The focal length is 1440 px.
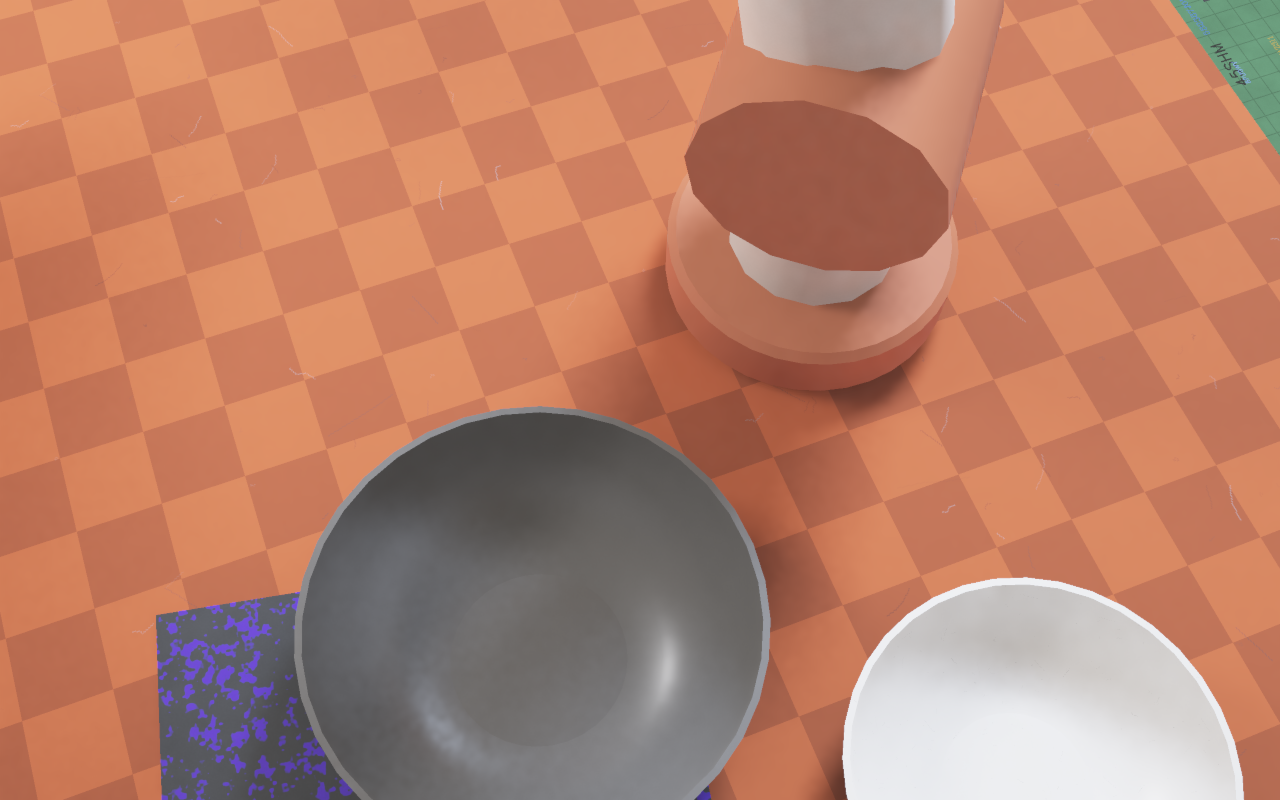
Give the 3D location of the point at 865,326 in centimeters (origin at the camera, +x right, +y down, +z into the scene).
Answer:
(10.7, -3.5, 68.3)

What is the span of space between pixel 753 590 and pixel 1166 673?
0.179 meters

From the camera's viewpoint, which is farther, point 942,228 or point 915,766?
point 915,766

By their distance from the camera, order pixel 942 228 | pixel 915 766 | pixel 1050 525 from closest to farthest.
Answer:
pixel 942 228
pixel 915 766
pixel 1050 525

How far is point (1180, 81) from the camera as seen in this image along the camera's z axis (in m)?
0.798

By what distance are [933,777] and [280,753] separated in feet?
0.922

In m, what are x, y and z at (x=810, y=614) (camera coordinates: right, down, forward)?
(0.077, 0.097, 0.656)

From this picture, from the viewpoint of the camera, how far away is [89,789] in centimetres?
61.4

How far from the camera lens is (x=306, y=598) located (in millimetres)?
591

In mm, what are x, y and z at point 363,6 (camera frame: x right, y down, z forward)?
(-155, -221, 810)

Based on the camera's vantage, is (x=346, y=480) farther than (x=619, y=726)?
Yes

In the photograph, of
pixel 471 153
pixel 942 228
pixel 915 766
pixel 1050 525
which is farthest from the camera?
pixel 471 153

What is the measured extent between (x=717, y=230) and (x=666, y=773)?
26.2cm

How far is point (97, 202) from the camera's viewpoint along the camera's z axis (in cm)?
74.7

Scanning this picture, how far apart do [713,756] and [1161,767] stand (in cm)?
19.4

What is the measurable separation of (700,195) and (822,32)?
0.335ft

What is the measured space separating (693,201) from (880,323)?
0.111 m

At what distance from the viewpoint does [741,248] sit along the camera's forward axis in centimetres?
68.7

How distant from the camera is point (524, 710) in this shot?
2.061ft

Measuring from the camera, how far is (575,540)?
2.166ft

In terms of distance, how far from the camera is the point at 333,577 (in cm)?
61.4

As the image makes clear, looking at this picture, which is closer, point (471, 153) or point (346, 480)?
point (346, 480)

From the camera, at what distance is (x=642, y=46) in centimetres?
80.1
